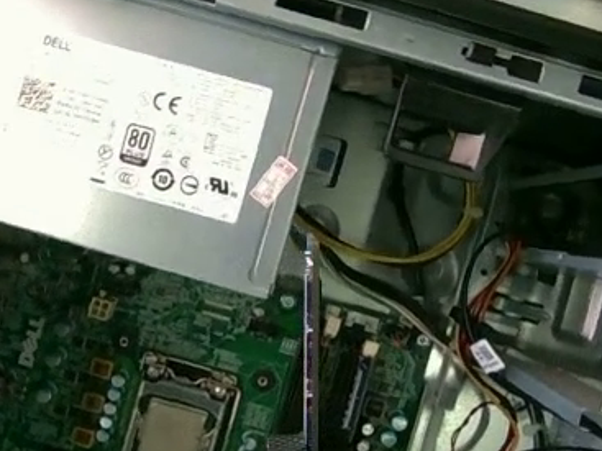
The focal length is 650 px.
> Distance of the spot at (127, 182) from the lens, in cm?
19.5 cm.
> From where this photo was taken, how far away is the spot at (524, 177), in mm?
341 mm.
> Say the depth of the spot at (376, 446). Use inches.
13.2 in.
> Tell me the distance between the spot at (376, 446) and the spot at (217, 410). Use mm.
83 mm.
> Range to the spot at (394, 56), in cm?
19.2 cm.
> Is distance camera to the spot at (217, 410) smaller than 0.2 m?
Nope.
